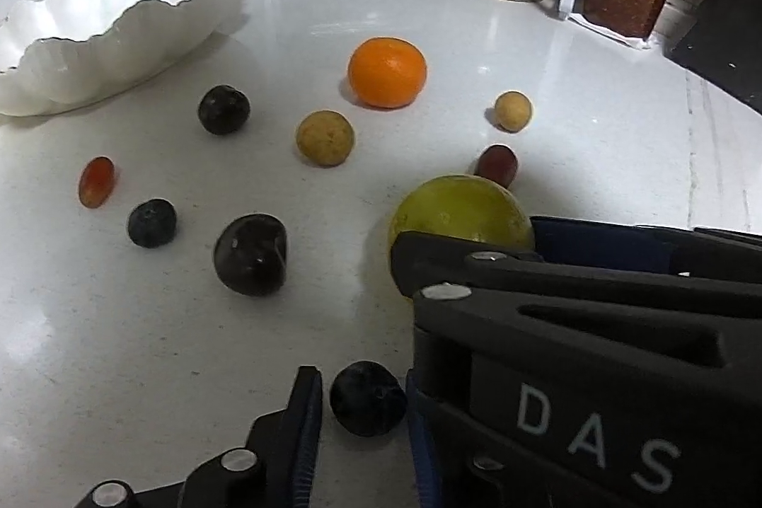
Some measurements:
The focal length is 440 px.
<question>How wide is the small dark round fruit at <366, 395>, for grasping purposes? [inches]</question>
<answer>about 0.9 in</answer>
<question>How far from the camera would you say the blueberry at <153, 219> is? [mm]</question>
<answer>about 164 mm</answer>
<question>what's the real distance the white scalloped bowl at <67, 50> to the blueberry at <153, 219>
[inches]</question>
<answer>about 5.2 in</answer>
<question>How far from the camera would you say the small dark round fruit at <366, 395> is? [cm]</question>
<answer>about 11.5 cm</answer>
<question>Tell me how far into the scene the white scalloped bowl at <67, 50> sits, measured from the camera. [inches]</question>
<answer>about 7.2 in</answer>
